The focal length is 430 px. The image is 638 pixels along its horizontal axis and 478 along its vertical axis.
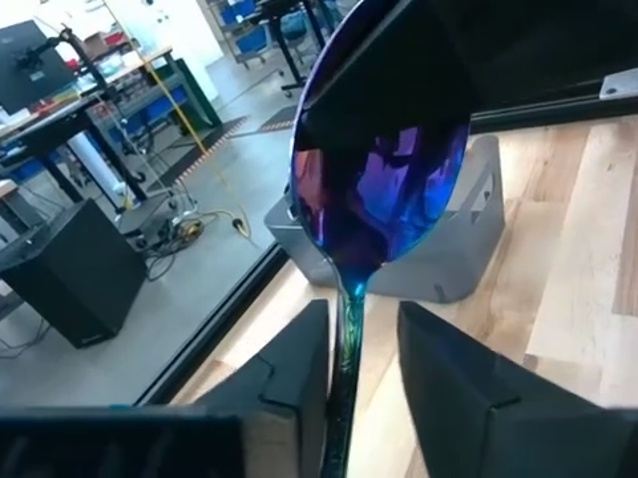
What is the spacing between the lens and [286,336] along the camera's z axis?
0.083 meters

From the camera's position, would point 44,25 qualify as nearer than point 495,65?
No

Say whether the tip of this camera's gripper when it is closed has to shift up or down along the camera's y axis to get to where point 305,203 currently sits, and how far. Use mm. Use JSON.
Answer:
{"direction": "up", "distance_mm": 28}

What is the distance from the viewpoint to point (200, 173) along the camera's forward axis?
3.942 meters

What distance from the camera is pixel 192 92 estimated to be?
464.6 cm

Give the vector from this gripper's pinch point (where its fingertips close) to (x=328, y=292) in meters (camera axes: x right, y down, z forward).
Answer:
(-0.002, 0.032, 0.306)

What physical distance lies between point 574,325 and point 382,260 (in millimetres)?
238

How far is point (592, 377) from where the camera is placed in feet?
0.817

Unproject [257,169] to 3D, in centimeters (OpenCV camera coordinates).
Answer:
(-48.7, -55.1, 342.5)

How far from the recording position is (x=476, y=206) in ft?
1.076

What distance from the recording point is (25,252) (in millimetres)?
2101

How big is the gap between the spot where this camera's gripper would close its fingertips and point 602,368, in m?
0.219

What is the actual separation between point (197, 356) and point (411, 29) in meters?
0.378

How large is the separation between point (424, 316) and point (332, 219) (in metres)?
0.031

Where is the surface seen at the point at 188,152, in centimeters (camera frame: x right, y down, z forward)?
(-132.8, -88.4, 439.8)

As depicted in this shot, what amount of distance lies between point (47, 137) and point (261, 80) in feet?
10.851

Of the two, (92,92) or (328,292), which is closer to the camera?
(328,292)

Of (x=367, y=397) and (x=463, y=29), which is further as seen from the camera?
(x=367, y=397)

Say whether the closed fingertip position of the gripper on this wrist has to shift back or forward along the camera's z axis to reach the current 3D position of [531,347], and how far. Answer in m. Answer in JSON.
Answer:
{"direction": "forward", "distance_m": 0.172}

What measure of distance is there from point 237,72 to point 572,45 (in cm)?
624.0

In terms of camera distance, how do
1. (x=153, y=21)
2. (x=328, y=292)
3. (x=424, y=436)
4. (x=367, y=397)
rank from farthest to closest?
(x=153, y=21)
(x=328, y=292)
(x=367, y=397)
(x=424, y=436)

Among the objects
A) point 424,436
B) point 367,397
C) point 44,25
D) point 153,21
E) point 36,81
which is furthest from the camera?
point 153,21

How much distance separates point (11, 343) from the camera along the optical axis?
269.3 cm

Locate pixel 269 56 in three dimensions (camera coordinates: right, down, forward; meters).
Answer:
(-0.668, -2.460, 5.813)

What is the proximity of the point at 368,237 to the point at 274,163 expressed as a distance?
3.320 m

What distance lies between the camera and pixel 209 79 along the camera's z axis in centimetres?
551.3

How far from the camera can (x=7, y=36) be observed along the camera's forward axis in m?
2.608
